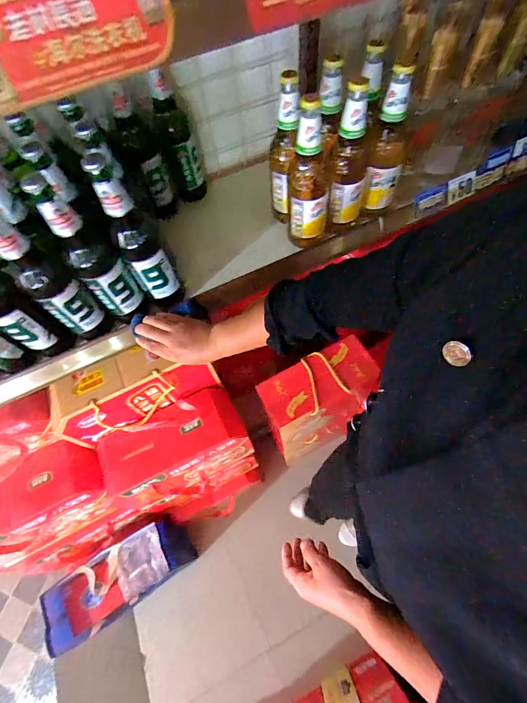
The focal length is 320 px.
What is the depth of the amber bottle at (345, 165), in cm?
53.3
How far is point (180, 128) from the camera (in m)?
0.597
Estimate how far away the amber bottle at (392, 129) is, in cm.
53.8
